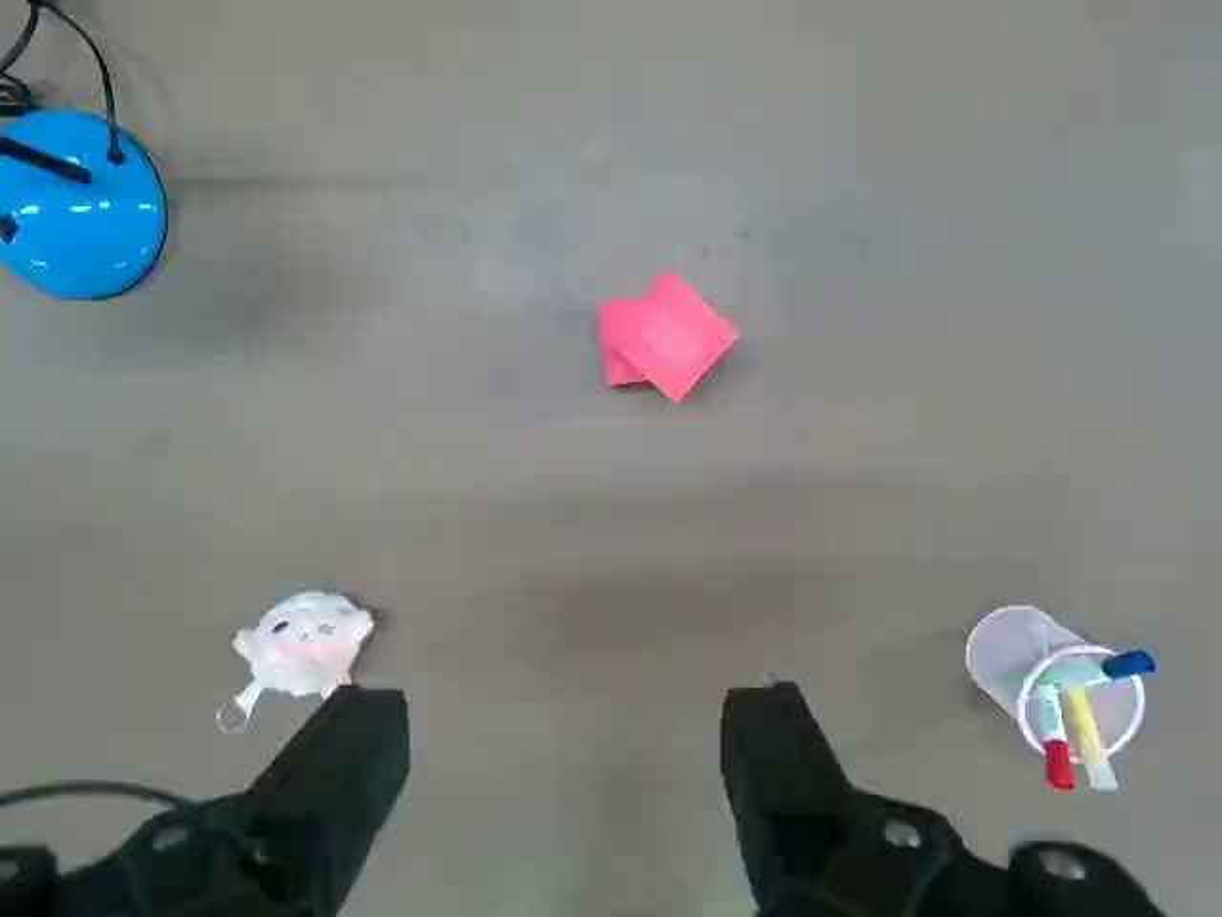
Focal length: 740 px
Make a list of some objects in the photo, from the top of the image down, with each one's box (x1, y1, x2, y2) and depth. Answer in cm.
blue round lamp: [0, 109, 168, 300], 56.1 cm
pink sticky note: [603, 273, 741, 401], 46.5 cm
pink sticky note: [600, 300, 647, 386], 50.3 cm
white plush keychain: [216, 592, 374, 732], 55.6 cm
clear plastic cup: [964, 606, 1146, 757], 58.3 cm

